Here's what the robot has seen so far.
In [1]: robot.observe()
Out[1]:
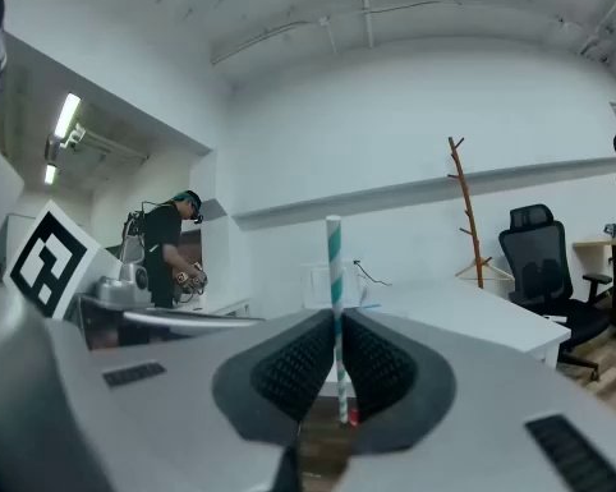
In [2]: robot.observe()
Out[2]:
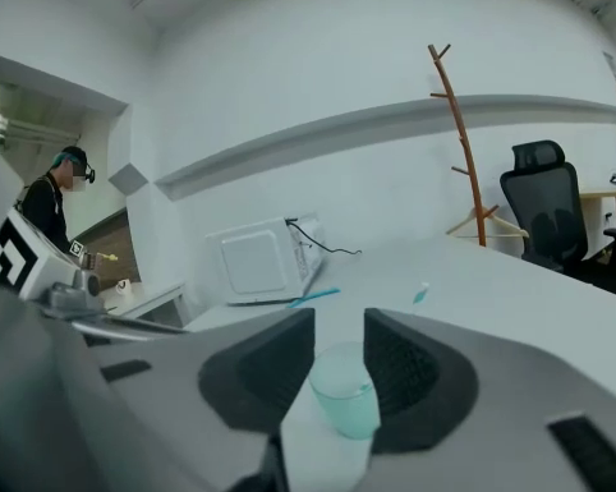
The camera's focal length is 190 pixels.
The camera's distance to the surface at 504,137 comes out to 0.7 metres.
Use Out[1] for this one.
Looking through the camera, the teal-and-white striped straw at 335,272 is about 0.1 metres away.
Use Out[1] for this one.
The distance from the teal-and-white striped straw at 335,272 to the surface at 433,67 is 2.2 metres.
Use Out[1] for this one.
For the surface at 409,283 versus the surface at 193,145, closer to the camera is the surface at 409,283.
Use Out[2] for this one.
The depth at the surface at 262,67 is 0.9 metres.
